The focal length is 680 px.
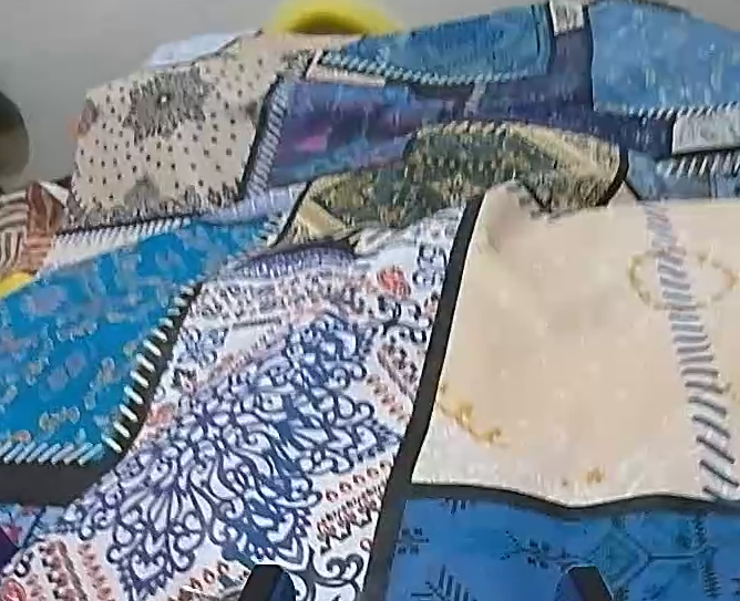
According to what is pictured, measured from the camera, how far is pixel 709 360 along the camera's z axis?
0.24 metres

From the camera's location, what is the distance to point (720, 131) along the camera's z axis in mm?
534

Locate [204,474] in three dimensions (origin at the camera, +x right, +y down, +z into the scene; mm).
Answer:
(-58, 58, 226)

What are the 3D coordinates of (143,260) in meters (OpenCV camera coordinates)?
(-0.167, -0.033, 0.491)

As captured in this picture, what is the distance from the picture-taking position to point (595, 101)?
0.63 metres

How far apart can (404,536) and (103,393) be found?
221 millimetres

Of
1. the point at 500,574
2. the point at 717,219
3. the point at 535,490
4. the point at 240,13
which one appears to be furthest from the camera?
the point at 240,13

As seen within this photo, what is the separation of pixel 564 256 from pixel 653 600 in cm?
20.1

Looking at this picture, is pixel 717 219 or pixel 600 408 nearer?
pixel 600 408

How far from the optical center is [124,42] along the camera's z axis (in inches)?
60.61

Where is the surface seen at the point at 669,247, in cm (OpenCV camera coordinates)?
(15.2, -3.1, 32.8)

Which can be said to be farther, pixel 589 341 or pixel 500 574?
pixel 589 341

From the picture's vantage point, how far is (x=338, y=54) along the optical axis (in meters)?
0.77

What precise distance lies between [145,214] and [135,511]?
479 millimetres

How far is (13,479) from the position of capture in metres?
0.32

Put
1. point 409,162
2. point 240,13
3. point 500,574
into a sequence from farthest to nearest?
1. point 240,13
2. point 409,162
3. point 500,574

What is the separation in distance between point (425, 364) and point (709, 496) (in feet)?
0.39

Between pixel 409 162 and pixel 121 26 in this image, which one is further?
pixel 121 26

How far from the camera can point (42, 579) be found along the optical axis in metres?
0.21

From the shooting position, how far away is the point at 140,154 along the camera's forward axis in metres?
0.68

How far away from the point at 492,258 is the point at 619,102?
15.62 inches

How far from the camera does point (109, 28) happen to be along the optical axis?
4.970ft

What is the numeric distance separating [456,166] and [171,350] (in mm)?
253
